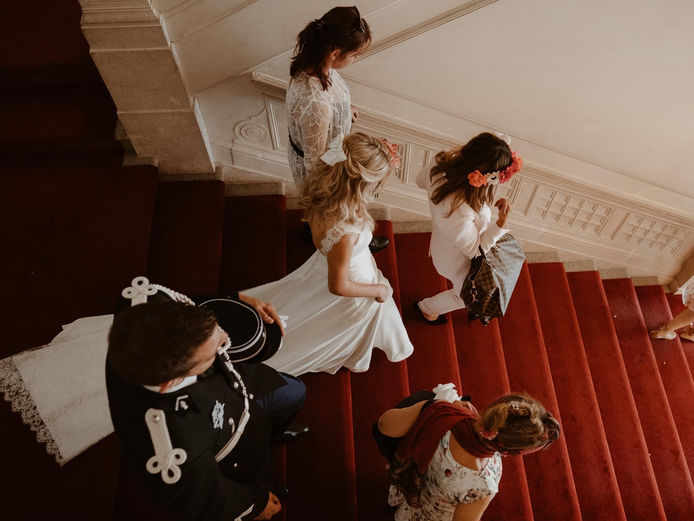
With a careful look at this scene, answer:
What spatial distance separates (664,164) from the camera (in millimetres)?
3664

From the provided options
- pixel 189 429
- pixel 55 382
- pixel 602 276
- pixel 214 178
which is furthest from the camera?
pixel 602 276

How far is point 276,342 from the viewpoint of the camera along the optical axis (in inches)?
78.1

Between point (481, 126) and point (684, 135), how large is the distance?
157 cm

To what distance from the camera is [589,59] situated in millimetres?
3010

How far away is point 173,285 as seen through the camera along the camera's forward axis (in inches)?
118

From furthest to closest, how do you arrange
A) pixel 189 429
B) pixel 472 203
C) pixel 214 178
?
pixel 214 178, pixel 472 203, pixel 189 429

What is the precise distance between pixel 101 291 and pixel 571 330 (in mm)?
3471

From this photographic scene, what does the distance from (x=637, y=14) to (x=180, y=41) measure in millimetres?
2738

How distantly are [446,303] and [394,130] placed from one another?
4.30 feet

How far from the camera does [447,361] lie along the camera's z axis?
3.23m

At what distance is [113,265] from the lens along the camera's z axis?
285 centimetres

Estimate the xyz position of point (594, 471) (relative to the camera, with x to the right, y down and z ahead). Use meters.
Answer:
(1.76, 1.50, 3.24)

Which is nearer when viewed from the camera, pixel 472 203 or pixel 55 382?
pixel 55 382

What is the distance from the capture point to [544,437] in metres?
1.77

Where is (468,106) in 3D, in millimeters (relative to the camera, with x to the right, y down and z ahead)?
(869, -1098, 3275)

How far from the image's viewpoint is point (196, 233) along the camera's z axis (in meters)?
3.19

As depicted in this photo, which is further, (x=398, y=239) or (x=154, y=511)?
(x=398, y=239)

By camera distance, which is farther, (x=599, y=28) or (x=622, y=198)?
(x=622, y=198)

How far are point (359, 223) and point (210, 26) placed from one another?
58.1 inches

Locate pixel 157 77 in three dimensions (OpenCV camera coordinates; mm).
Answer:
(-1125, -1085, 2793)

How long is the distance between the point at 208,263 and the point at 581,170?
2967mm

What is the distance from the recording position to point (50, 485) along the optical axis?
2.27 m
